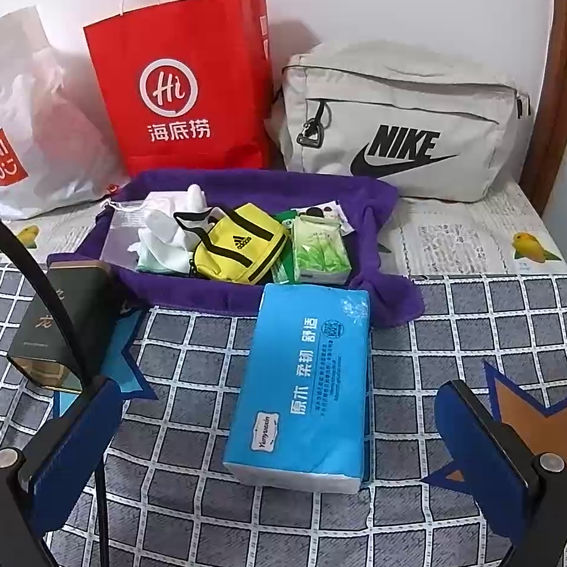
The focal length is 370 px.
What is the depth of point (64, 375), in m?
0.280
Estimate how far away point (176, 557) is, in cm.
20.4
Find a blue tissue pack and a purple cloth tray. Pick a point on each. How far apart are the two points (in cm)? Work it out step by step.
Blue tissue pack: pixel (296, 433), depth ≈ 21.6 cm
Purple cloth tray: pixel (366, 201), depth ≈ 41.3 cm
Gap across the image ≈ 20.6 cm
Depth gap = 41.3 − 21.6 = 19.7 cm
Total distance = √(gap across the image² + depth gap²) = √(20.6² + 19.7²) = 28.5 cm
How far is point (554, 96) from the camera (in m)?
0.455
